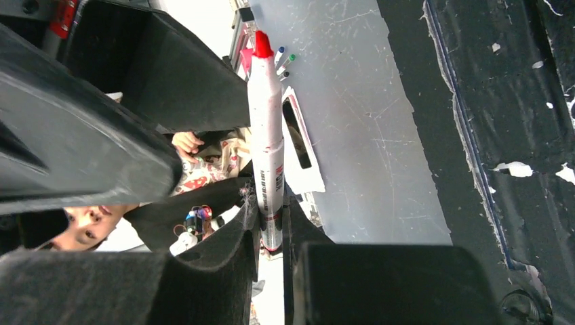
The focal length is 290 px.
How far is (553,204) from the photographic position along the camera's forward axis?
0.201 metres

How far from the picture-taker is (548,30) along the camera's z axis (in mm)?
172

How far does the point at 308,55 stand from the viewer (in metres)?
0.465

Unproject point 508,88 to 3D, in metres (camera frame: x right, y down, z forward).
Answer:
(0.154, -0.054, 0.203)

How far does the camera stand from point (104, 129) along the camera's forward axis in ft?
0.216

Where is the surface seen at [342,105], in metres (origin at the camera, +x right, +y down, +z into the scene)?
(0.078, -0.085, 0.418)

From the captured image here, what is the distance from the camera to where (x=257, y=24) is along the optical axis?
2.106 feet

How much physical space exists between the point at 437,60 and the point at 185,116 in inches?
8.39

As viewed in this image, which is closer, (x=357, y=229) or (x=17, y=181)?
(x=17, y=181)

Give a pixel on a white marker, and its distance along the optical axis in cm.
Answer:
(266, 135), 8.5 cm

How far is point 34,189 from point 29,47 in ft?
0.119

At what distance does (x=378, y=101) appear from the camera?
0.341m

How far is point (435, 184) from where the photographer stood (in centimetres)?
29.7

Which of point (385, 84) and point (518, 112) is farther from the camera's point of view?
point (385, 84)

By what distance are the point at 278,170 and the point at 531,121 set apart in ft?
0.648

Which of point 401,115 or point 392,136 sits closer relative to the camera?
point 401,115

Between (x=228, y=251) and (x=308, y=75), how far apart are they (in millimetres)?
446

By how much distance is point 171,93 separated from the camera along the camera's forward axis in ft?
0.500
